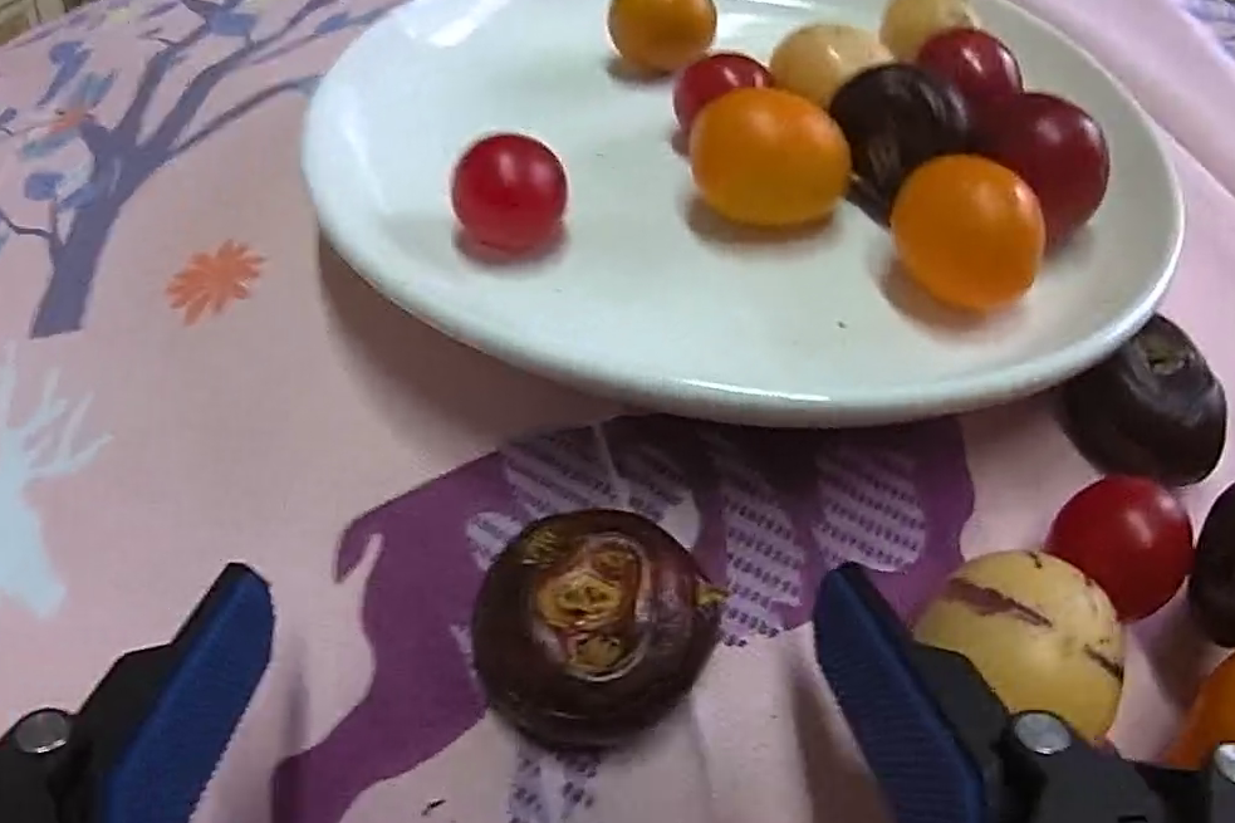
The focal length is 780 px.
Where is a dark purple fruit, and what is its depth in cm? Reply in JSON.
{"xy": [597, 618], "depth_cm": 11.6}
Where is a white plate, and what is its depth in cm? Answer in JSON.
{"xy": [646, 307], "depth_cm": 18.0}
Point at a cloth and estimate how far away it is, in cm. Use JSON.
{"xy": [73, 363], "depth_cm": 20.5}
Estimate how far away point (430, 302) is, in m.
0.145
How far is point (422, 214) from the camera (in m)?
0.206
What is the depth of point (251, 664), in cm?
10.3
